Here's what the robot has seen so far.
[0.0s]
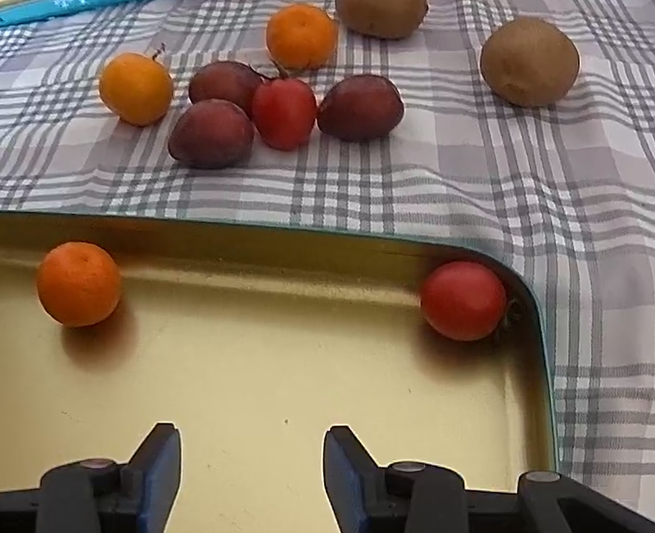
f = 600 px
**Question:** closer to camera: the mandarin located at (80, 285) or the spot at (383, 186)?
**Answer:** mandarin located at (80, 285)

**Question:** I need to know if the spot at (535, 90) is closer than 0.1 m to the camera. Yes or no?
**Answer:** No.

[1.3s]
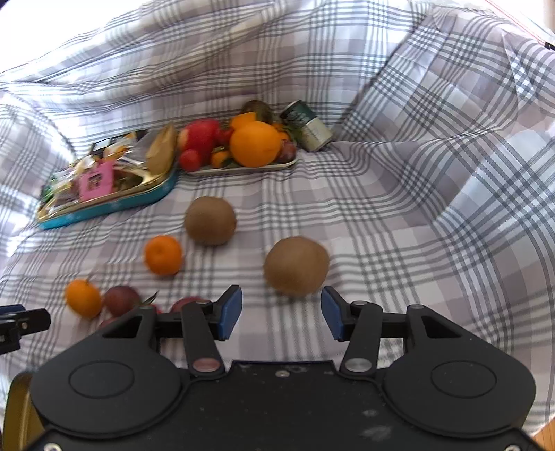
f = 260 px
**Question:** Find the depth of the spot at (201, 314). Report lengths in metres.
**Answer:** 0.084

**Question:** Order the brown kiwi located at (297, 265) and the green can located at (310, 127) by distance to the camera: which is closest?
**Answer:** brown kiwi

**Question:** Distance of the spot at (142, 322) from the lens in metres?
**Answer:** 0.073

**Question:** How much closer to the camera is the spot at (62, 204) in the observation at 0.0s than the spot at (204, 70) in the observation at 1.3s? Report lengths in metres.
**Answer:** 0.102

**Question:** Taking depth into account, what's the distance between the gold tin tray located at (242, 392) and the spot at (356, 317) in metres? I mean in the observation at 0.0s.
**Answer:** 0.060

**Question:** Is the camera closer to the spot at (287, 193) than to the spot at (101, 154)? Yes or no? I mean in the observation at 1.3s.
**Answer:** Yes.

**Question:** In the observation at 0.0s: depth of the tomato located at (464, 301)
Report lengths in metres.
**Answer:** 0.251

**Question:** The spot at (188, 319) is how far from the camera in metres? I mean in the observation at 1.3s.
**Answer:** 0.078

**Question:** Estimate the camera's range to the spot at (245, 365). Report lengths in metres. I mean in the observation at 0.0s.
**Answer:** 0.257

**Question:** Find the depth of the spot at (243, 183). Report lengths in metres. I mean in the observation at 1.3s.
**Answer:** 0.366

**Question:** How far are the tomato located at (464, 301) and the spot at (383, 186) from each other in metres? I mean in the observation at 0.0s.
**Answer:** 0.074

